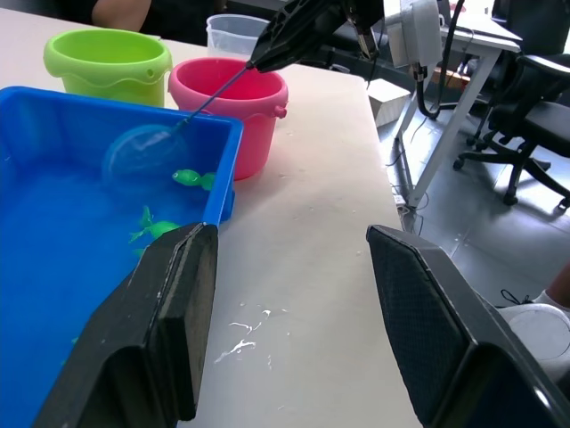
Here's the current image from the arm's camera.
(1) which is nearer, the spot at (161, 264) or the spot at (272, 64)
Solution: spot at (161, 264)
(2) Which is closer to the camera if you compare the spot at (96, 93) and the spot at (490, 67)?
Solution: spot at (96, 93)
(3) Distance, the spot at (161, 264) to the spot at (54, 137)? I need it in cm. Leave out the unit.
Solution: 27.6
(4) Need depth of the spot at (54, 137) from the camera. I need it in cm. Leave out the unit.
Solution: 27.8
